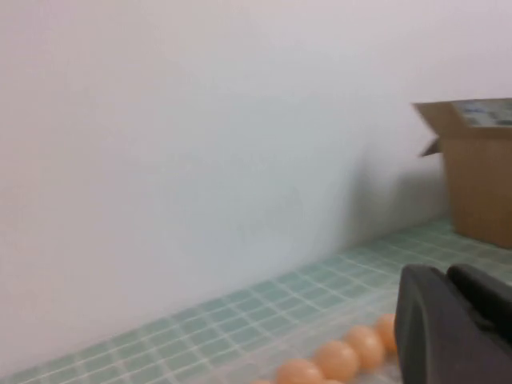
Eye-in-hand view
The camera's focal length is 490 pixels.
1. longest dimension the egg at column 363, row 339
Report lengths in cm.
4.7 centimetres
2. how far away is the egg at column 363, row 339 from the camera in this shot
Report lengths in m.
0.510 metres
